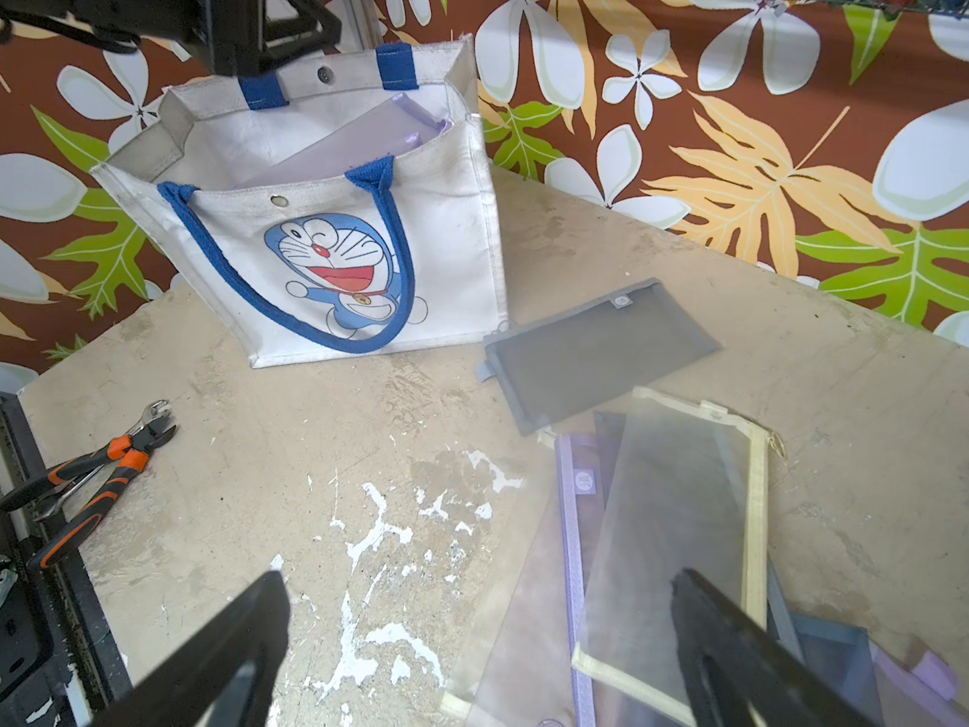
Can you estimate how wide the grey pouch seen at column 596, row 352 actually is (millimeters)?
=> around 114 mm
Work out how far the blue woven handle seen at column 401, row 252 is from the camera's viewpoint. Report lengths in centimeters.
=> around 33.5 cm
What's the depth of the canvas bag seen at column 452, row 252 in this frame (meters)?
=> around 0.390 m
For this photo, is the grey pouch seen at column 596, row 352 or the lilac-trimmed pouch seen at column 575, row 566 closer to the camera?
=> the lilac-trimmed pouch
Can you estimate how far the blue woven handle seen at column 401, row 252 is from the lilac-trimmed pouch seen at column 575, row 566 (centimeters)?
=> around 27.1 cm
